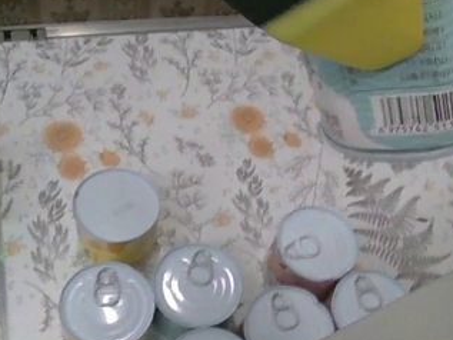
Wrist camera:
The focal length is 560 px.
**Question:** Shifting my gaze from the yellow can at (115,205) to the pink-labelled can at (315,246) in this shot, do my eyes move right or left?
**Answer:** right

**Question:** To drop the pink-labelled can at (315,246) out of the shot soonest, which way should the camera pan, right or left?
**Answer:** left

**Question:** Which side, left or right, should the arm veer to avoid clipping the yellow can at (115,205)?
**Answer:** right

